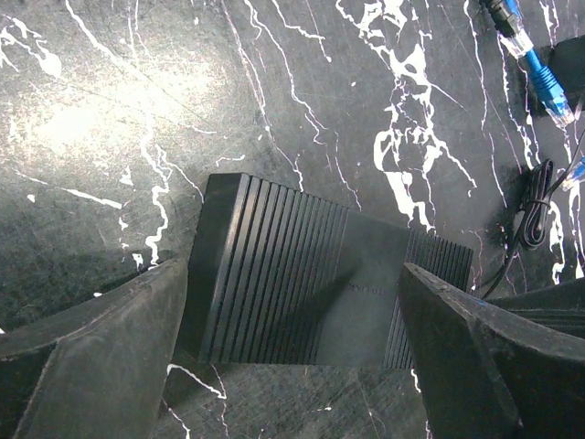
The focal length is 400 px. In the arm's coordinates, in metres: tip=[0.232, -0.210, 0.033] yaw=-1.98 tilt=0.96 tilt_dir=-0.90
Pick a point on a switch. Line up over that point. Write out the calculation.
Switch: pixel (281, 246)
Where the gripper would land: (290, 270)
Error right in the picture ≈ -0.005 m
Error up in the picture ≈ 0.010 m
Picture right, in the arm's axes = (cos(yaw), sin(yaw)) = (cos(-1.98), sin(-1.98)) = (-0.398, -0.917)
Picture up, in the arm's axes = (-sin(yaw), cos(yaw)) = (0.917, -0.398)
Move = error right × picture right + error up × picture up = -0.005 × (-0.398, -0.917) + 0.010 × (0.917, -0.398) = (0.011, 0.001) m
New position = tip + move = (0.232, -0.210) + (0.011, 0.001) = (0.243, -0.209) m
Length of the move = √(0.011² + 0.001²) = 0.011 m
Lined up before moving (within 0.02 m)? 0.011 < 0.02, so yes
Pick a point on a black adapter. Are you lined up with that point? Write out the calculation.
Black adapter: pixel (579, 60)
Where the gripper would land: (290, 270)
Error right in the picture ≈ 0.240 m
Error up in the picture ≈ 0.122 m
Picture right, in the arm's axes = (cos(yaw), sin(yaw)) = (cos(-1.98), sin(-1.98)) = (-0.398, -0.917)
Picture up, in the arm's axes = (-sin(yaw), cos(yaw)) = (0.917, -0.398)
Move = error right × picture right + error up × picture up = 0.240 × (-0.398, -0.917) + 0.122 × (0.917, -0.398) = (0.016, -0.269) m
New position = tip + move = (0.232, -0.210) + (0.016, -0.269) = (0.248, -0.479) m
Length of the move = √(0.016² + (-0.269)²) = 0.269 m
Lined up (within 0.02 m)? 0.269 ≥ 0.02, so no
